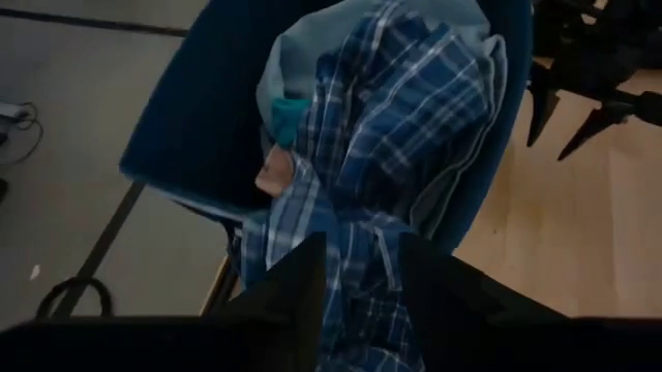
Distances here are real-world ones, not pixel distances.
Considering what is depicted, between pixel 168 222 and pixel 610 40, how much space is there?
1645mm

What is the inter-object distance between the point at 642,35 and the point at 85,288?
74.34 inches

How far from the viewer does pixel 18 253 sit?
1.56 meters

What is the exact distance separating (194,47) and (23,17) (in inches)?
127.28

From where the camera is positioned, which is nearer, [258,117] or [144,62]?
[258,117]

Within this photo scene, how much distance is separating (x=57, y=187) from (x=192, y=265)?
2.995ft

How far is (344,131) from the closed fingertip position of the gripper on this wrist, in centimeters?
18.3

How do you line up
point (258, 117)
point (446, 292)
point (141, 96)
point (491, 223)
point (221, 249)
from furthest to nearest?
point (141, 96), point (221, 249), point (491, 223), point (258, 117), point (446, 292)

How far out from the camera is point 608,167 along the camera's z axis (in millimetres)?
479

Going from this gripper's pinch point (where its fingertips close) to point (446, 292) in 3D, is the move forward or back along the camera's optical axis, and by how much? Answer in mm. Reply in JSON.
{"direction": "back", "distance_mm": 38}

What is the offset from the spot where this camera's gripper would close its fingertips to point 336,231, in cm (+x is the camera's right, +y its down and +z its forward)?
(-0.8, 0.7, 9.9)

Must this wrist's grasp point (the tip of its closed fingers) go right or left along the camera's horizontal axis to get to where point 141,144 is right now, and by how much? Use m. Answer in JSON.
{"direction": "left", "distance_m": 0.158}

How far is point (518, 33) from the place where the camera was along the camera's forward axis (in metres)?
0.30

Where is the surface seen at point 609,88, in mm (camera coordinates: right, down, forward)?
(309, -113, 370)

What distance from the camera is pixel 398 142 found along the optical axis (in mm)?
261

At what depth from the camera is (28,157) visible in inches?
71.67

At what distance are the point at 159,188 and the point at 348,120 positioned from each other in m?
0.15

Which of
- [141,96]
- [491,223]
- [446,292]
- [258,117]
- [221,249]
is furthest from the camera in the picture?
[141,96]

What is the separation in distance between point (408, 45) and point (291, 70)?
161 mm

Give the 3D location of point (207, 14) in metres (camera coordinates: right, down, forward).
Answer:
(-0.119, -0.164, 0.312)

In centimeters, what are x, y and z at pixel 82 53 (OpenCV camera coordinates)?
(-163.7, -88.8, 215.7)

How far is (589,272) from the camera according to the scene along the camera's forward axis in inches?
16.52

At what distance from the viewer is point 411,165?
0.890ft

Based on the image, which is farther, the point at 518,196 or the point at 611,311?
the point at 518,196

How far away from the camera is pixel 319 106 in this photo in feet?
0.93

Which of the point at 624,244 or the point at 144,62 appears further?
the point at 144,62

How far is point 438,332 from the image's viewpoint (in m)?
0.08
